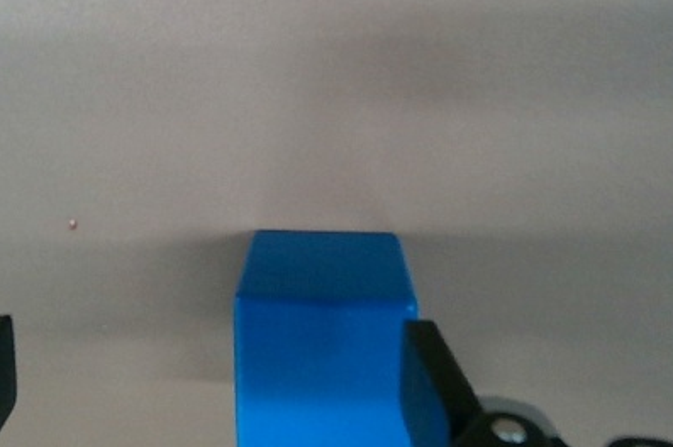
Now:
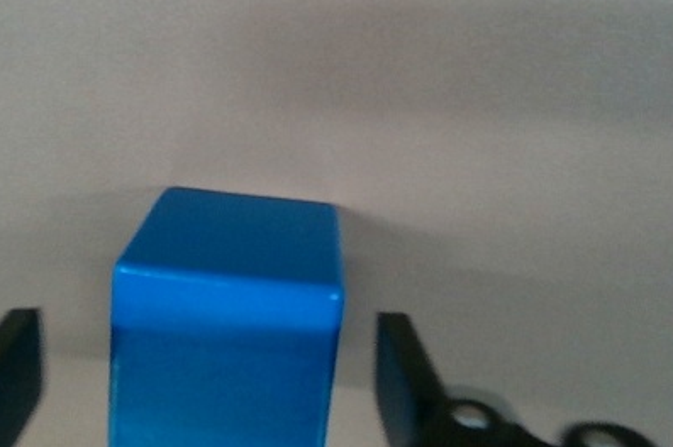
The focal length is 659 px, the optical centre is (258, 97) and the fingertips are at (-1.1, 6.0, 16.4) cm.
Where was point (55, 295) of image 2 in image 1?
[175, 331]
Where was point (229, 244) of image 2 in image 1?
[319, 274]
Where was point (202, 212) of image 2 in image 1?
[290, 250]
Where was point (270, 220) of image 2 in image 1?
[346, 251]
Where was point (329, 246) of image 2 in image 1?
[398, 268]
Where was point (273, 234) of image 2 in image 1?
[352, 262]
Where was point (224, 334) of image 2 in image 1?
[323, 349]
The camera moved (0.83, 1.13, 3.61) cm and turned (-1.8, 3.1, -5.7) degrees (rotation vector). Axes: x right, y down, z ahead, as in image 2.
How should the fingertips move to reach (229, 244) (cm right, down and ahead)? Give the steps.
Same point in image 1: (319, 274)
Lens distortion: small
Without the rotation = (319, 274) rotated by (1.8, -3.1, 5.7) degrees = (266, 255)
Parallax in x = 266 - 229 = 37 px
Pixels from centre = 266 - 258 = 8 px
Depth = (focal length * move right - pixels from centre * move ahead) / parallax = (659 * 0.83 - 8 * 3.61) / 37 = (546.97 - 28.88) / 37 = 518.09 / 37 = 14.0 cm
Right of the camera = (x - centre x) * depth / focal length = (229 - 258) * 14.0 / 659 = -0.6 cm
Down from the camera = (y - centre y) * depth / focal length = (244 - 97) * 14.0 / 659 = 3.1 cm
From the fingertips = (right, down, depth) - fingertips = (-0.6, 3.1, 14.0) - (-1.1, 6.0, 16.4) = (0.5, -2.9, -2.4) cm
Between the fingers? no
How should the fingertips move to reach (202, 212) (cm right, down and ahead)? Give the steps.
Same point in image 1: (290, 250)
Lens distortion: small
Without the rotation = (290, 250) rotated by (1.8, -3.1, 5.7) degrees = (240, 229)
Parallax in x = 240 - 202 = 38 px
Pixels from centre = 240 - 258 = -18 px
Depth = (focal length * move right - pixels from centre * move ahead) / parallax = (659 * 0.83 - (-18) * 3.61) / 38 = (546.97 - (-64.98)) / 38 = 611.95 / 38 = 16.1 cm
Right of the camera = (x - centre x) * depth / focal length = (202 - 258) * 16.1 / 659 = -1.4 cm
Down from the camera = (y - centre y) * depth / focal length = (212 - 97) * 16.1 / 659 = 2.8 cm
From the fingertips = (right, down, depth) - fingertips = (-1.4, 2.8, 16.1) - (-1.1, 6.0, 16.4) = (-0.3, -3.2, -0.3) cm
Between the fingers? no
